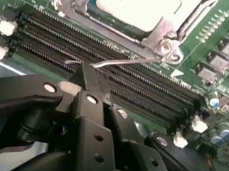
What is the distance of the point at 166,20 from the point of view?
17.5cm

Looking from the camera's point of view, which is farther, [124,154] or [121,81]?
[121,81]

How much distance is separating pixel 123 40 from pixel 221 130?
10.4 cm

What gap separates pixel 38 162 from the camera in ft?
0.256

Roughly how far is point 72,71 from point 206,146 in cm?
12.8

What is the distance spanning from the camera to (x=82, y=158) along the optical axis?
7.8 centimetres

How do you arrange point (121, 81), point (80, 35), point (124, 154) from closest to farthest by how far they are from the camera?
point (124, 154) → point (80, 35) → point (121, 81)

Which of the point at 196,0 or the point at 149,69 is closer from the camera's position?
the point at 196,0

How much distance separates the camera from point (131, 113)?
22.8cm

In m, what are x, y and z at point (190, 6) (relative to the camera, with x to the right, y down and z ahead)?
(0.043, -0.045, 0.170)

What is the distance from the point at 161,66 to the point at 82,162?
0.137m

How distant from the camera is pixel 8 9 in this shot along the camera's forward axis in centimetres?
16.4

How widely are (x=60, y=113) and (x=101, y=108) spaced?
1.8cm

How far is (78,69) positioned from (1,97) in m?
0.070

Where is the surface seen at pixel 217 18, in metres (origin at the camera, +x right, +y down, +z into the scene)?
(0.061, -0.040, 0.181)

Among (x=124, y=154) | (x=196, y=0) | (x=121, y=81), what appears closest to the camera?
(x=124, y=154)

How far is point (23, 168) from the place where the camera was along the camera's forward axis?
0.240 feet

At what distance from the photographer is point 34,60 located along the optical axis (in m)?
0.201

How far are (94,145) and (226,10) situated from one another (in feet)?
0.432

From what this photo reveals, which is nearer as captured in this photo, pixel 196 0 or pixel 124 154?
pixel 124 154

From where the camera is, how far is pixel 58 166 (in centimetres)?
8.0

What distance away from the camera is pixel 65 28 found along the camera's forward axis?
0.613 ft

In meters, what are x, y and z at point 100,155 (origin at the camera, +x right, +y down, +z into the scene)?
(-0.004, 0.021, 0.083)
